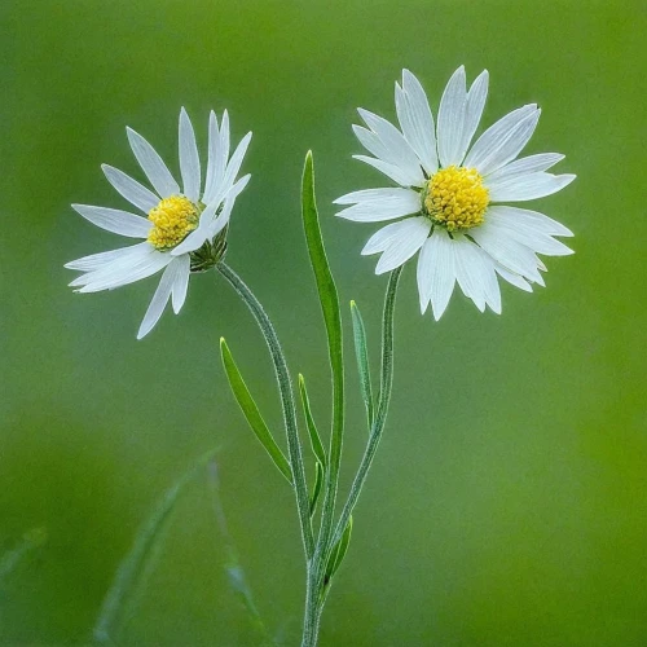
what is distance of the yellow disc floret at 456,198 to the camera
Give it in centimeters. Maybe 17.1 cm.
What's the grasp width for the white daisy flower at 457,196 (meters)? Around 0.038 m, I'd say.
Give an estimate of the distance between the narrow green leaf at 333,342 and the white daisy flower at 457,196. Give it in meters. I'd say 0.029 m.
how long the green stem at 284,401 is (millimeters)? It's 45 mm long.
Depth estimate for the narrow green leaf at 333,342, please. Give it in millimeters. Estimated at 180 mm.
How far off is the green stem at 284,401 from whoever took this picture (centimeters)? 17.4 cm from the camera.
